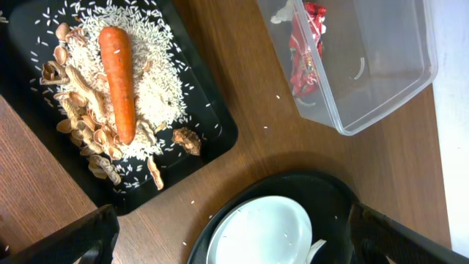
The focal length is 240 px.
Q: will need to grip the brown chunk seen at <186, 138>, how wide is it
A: 24 mm.
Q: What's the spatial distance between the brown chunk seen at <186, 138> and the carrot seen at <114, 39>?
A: 137 mm.
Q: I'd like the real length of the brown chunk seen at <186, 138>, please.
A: 41 mm.
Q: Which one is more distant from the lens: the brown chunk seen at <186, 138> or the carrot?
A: The brown chunk.
